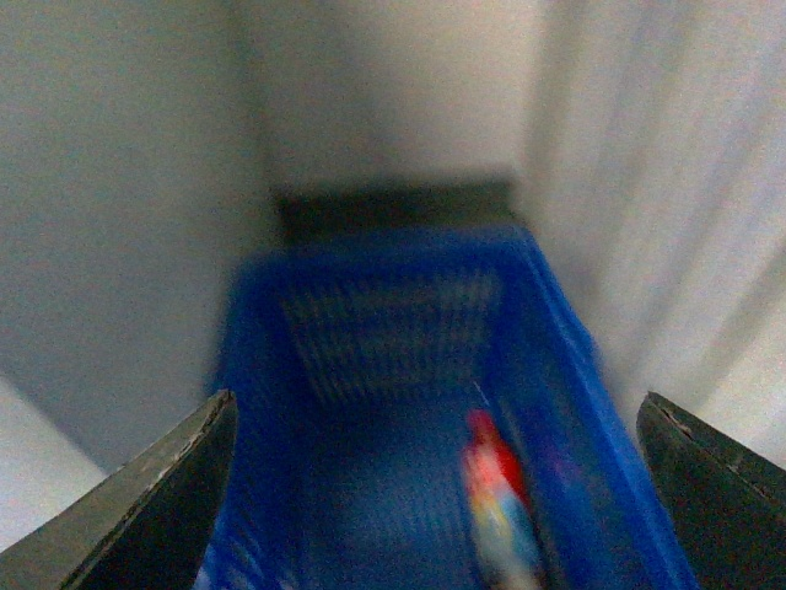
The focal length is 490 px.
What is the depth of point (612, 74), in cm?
48.1
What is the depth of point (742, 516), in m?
0.074
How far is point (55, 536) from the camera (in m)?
0.063
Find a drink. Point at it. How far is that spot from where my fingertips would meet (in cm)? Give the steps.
Where the fingertips would meet: at (431, 410), depth ≈ 10.0 cm
Drink: at (496, 493), depth ≈ 53.7 cm
Ahead = object depth − fingertip depth = 53.7 − 10.0 = 43.7 cm
Right of the fingertips ≈ 10.6 cm
Down from the fingertips ≈ 19.0 cm
Distance = √(ahead² + right² + down²) = √(43.7² + 10.6² + 19.0²) = 48.8 cm
